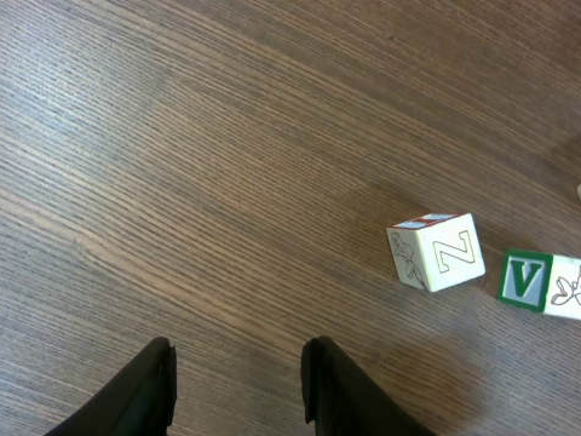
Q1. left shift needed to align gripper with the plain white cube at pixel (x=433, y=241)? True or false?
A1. False.

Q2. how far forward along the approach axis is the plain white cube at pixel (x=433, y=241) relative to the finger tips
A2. 87mm.

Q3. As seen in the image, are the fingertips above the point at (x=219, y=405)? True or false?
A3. True.

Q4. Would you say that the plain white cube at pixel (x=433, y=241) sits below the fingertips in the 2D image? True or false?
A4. False.

